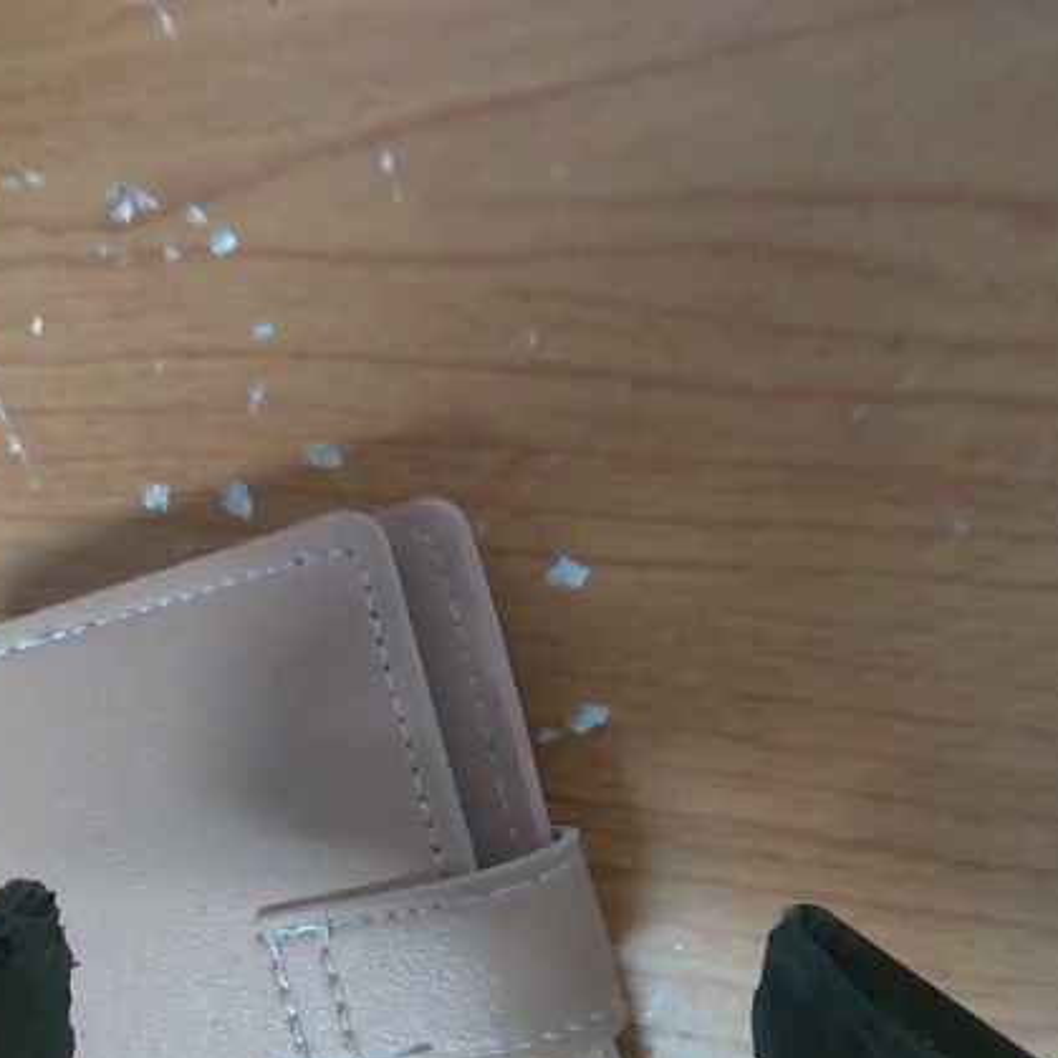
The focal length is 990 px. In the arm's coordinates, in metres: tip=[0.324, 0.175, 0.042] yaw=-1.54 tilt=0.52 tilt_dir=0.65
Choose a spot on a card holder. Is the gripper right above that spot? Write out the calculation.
Card holder: at (253, 756)
Spot straight below the gripper: (458, 896)
Error right in the picture ≈ -0.025 m
Error up in the picture ≈ 0.014 m
Picture right, in the arm's axes = (cos(yaw), sin(yaw)) = (cos(-1.54), sin(-1.54)) = (0.031, -1.000)
Picture up, in the arm's axes = (-sin(yaw), cos(yaw)) = (1.000, 0.031)
Move = error right × picture right + error up × picture up = -0.025 × (0.031, -1.000) + 0.014 × (1.000, 0.031) = (0.013, 0.025) m
Target = tip + move = (0.324, 0.175) + (0.013, 0.025) = (0.337, 0.200) m
Length of the move = √(0.013² + 0.025²) = 0.028 m
Lined up (within 0.02 m)? 0.028 ≥ 0.02, so no
